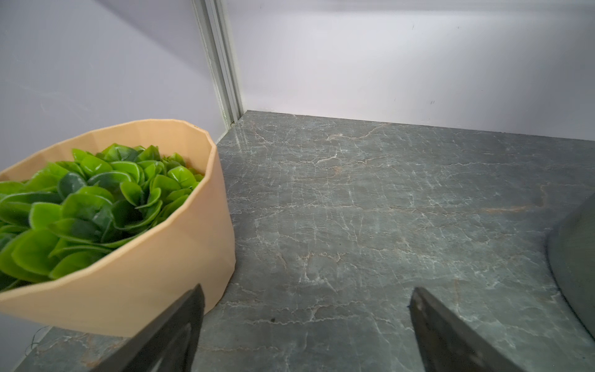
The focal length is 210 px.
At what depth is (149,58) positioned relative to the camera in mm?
289

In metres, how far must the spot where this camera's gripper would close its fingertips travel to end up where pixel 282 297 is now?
0.111

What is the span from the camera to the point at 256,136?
0.394 meters

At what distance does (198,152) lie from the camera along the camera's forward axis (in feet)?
0.582

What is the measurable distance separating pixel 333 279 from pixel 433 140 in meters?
0.299

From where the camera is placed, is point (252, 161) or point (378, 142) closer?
point (252, 161)

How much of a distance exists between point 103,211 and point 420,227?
0.907 feet

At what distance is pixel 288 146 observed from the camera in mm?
366

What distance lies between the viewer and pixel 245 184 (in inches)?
11.85

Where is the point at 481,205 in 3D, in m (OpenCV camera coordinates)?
(0.224, 0.027, 0.260)

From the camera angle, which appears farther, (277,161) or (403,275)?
(277,161)

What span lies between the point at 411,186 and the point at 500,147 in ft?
0.639

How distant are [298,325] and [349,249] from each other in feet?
0.281

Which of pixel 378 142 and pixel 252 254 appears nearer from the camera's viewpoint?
pixel 252 254

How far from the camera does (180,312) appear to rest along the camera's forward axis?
81 millimetres

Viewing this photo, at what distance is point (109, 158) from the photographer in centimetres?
13.8

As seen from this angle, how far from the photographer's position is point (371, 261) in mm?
214

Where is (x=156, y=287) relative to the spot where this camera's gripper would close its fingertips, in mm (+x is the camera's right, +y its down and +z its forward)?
(-80, 4, 22)

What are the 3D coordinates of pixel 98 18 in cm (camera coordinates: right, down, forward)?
(-22.2, -16.9, 22.9)

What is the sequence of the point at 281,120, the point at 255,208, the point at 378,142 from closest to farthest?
1. the point at 255,208
2. the point at 378,142
3. the point at 281,120

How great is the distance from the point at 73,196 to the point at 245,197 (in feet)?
0.604

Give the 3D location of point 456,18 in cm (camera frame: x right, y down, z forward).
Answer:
(22.8, -22.7, 30.8)

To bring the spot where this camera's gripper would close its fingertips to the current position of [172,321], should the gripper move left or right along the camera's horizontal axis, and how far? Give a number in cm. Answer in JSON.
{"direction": "left", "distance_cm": 4.6}

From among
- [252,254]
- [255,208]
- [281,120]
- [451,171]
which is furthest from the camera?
[281,120]

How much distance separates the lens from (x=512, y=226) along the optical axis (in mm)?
238

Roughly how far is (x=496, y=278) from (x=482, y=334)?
58 mm

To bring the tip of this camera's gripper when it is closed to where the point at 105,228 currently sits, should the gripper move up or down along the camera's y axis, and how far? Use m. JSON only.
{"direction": "up", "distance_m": 0.029}
